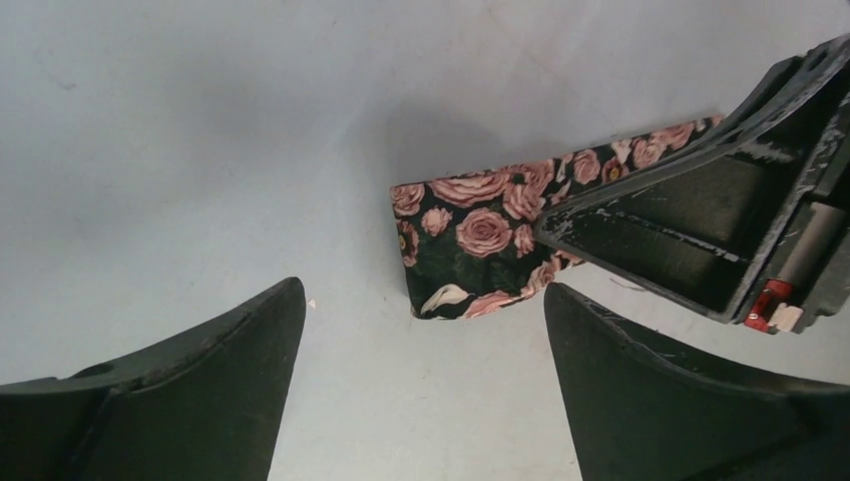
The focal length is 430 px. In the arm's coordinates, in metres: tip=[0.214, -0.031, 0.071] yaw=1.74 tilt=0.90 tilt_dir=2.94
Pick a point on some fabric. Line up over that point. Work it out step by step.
Fabric: at (479, 266)
Going straight down, the gripper lands at: (365, 269)
Offset right in the picture ≈ 0.039 m
Offset up in the picture ≈ 0.004 m
Picture right, in the arm's axes = (cos(yaw), sin(yaw)) = (cos(1.74), sin(1.74)) = (-0.168, 0.986)
Picture up, in the arm's axes = (-sin(yaw), cos(yaw)) = (-0.986, -0.168)
Move = offset right * picture right + offset up * picture up = 0.039 * (-0.168, 0.986) + 0.004 * (-0.986, -0.168) = (-0.010, 0.038) m
New position = tip + move = (0.214, -0.031) + (-0.010, 0.038) = (0.204, 0.007) m
Distance to move = sqrt((-0.010)^2 + 0.038^2) = 0.039 m
Lined up already (within 0.02 m)? 0.039 >= 0.02, so no
